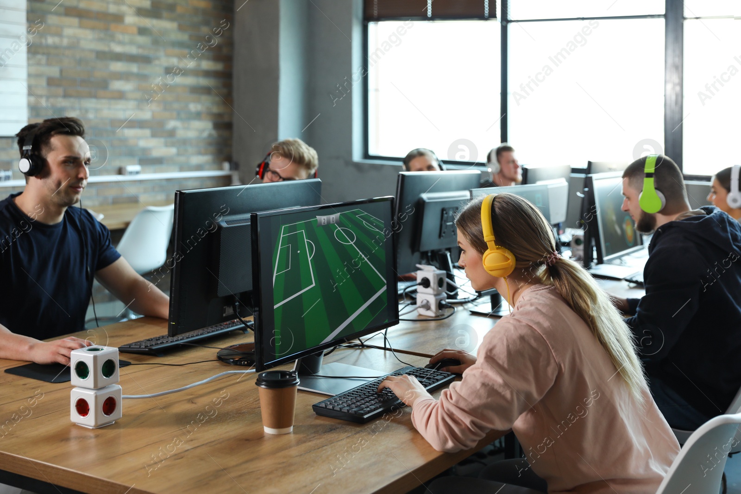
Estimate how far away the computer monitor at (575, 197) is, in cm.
466.8
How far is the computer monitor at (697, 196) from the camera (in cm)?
428.1
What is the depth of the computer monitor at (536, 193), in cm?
289.6
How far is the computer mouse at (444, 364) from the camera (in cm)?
180.1
